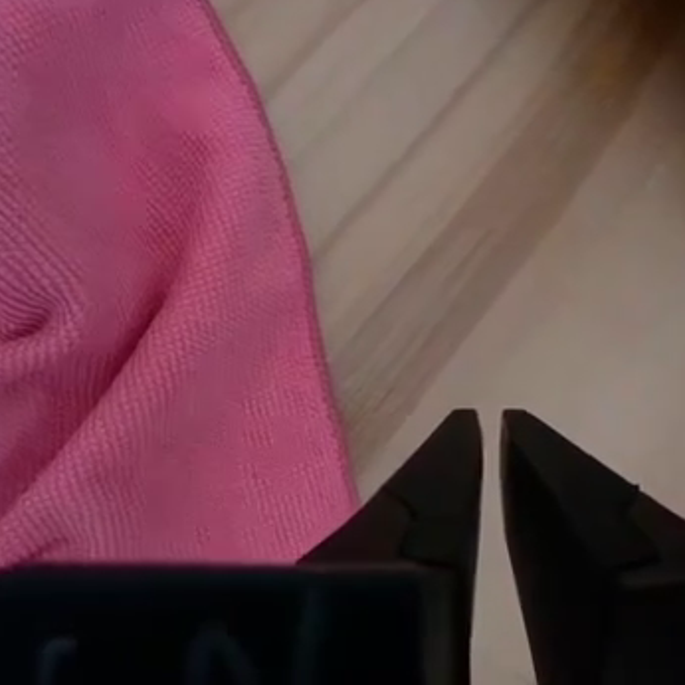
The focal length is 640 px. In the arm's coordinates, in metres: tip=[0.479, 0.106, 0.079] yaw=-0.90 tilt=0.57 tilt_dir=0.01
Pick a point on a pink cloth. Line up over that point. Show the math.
Pink cloth: at (16, 270)
Spot straight below the gripper: (366, 425)
Gap right in the picture ~ -0.083 m
Gap up in the picture ~ 0.034 m
Picture right, in the arm's axes = (cos(yaw), sin(yaw)) = (cos(-0.90), sin(-0.90)) = (0.622, -0.783)
Picture up, in the arm's axes = (-sin(yaw), cos(yaw)) = (0.783, 0.622)
Move = gap right * picture right + gap up * picture up = -0.083 * (0.622, -0.783) + 0.034 * (0.783, 0.622) = (-0.025, 0.086) m
Goal = tip + move = (0.479, 0.106) + (-0.025, 0.086) = (0.454, 0.192) m
Distance to move = sqrt((-0.025)**2 + 0.086**2) = 0.090 m
Lined up before the move (within 0.02 m)? 0.090 >= 0.02, so no
